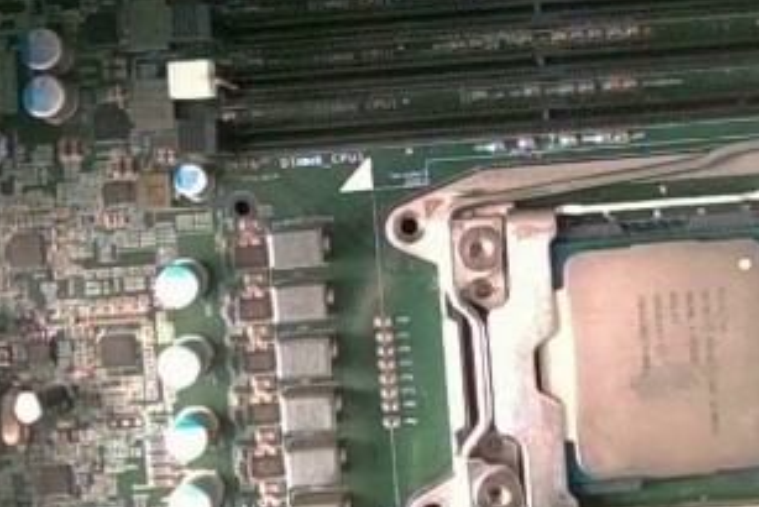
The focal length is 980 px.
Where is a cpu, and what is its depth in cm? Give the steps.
Position in the image: (673, 362)
Opposite edges: (651, 242), (677, 476)
Size in the image = sqrt((677 - 651)**2 + (476 - 242)**2) = 235 px
Physical size ~ 4.3 cm
Distance from the camera = focal length * physical size / size in the image = 980 * 4.3 / 235 = 17.9 cm
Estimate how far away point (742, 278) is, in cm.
18.0
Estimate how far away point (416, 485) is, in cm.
18.8
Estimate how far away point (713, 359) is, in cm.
18.0
